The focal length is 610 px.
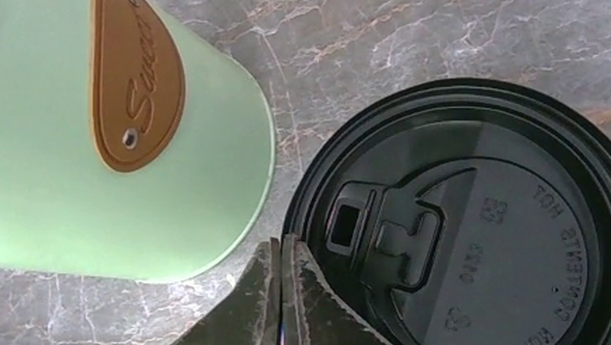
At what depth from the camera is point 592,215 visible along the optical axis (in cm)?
15.1

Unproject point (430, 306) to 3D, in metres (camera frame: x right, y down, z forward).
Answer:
(0.034, 0.036, 0.163)

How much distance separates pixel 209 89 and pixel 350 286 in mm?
84

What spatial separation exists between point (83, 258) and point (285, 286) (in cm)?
10.2

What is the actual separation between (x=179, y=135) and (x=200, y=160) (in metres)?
0.015

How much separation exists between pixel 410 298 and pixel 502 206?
0.112 feet

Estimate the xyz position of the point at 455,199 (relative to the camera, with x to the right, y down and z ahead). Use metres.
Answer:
(0.040, 0.007, 0.164)

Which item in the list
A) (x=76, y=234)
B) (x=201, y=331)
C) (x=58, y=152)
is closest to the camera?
(x=201, y=331)

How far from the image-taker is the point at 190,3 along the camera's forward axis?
281 millimetres

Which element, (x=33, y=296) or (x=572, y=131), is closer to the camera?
(x=572, y=131)

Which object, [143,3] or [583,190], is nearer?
[583,190]

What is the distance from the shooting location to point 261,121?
0.793 ft

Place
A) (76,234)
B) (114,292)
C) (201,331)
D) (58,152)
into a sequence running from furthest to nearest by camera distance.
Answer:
1. (114,292)
2. (76,234)
3. (58,152)
4. (201,331)

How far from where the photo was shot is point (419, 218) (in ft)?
0.542

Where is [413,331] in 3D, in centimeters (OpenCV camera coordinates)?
(2.9, 4.3, 16.4)

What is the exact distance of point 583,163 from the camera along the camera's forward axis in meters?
0.151

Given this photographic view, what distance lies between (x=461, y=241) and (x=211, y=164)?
0.283 ft

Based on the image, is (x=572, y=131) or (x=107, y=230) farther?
(x=107, y=230)

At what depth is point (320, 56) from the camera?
247 mm

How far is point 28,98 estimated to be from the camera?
0.136 metres

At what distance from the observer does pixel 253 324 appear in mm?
92

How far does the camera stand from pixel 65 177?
153 mm

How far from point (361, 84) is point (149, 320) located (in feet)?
0.429
